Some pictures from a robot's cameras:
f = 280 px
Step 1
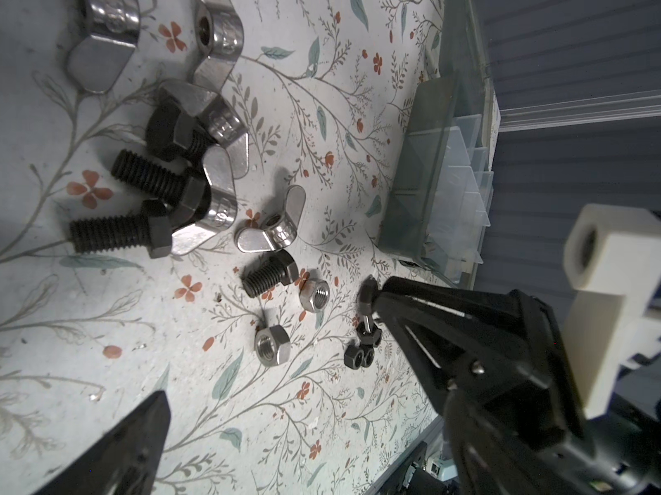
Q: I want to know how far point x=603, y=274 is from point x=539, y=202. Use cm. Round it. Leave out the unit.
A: 73
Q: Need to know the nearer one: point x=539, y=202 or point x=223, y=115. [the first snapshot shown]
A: point x=223, y=115
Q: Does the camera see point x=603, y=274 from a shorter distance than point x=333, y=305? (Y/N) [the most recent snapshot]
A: Y.
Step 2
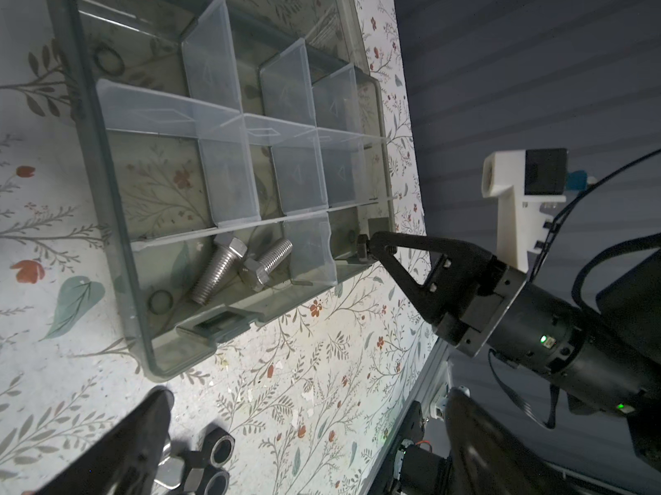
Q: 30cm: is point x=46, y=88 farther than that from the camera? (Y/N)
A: N.
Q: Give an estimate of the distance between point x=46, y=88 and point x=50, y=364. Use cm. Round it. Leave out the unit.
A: 14
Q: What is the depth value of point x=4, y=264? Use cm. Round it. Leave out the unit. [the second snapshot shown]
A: 12
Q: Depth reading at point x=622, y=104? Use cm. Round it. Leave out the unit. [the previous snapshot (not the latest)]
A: 66
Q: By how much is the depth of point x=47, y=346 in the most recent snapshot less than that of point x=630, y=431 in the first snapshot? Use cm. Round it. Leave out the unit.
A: 3
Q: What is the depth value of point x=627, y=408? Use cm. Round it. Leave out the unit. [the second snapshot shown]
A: 21
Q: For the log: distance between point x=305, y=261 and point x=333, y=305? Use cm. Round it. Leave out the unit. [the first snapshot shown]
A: 6
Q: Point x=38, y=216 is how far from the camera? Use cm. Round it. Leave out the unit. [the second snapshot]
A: 13
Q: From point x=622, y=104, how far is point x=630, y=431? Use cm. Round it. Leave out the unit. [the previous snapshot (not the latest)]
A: 78
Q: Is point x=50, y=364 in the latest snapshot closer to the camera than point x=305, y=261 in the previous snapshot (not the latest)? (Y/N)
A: Y.
